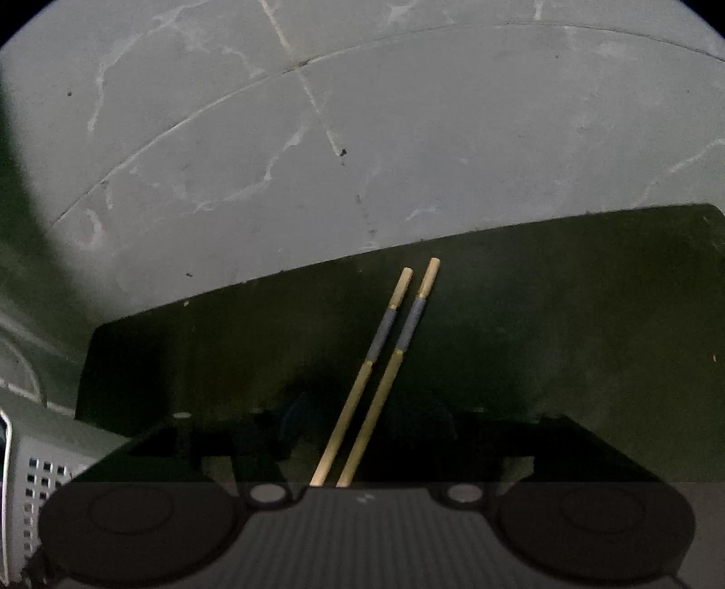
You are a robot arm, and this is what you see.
Question: For this image, determine the depth of point <548, 341>.
Answer: 6.3 inches

Question: distance camera point <193, 123>
Answer: 4.5 inches

Question: Identify whichever of point <553, 96> and point <238, 48> lies farther from the camera.
Answer: Point <553, 96>

Question: Using depth, how far is point <548, 341> from point <238, 48>?
Answer: 7.8 inches

Question: How much distance lies between point <622, 430> and point <291, 386>, point to point?
Answer: 7.3 inches

Question: In this image, is point <564, 74> over 2 inches away from the camera? (yes/no)
Answer: Yes

Question: Could you check which is nearer to the camera, point <622, 430> or point <291, 386>?
Answer: Point <622, 430>

